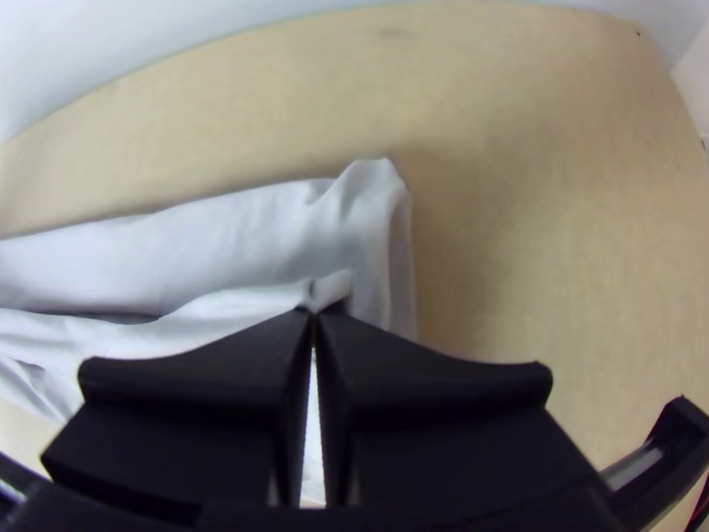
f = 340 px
range to pixel column 164, row 300: 0.194 meters.
pixel column 461, row 60 camera distance: 0.213 meters.
pixel column 251, row 68 vs pixel column 545, row 143 depth delta: 0.033 meters.
camera-to-pixel column 57, row 305 distance: 0.209 meters.
pixel column 199, row 282 camera depth: 0.187 meters.
depth reading for pixel column 46, row 53: 0.192 meters.
pixel column 199, row 282–pixel column 57, row 305 distance: 0.167 meters.
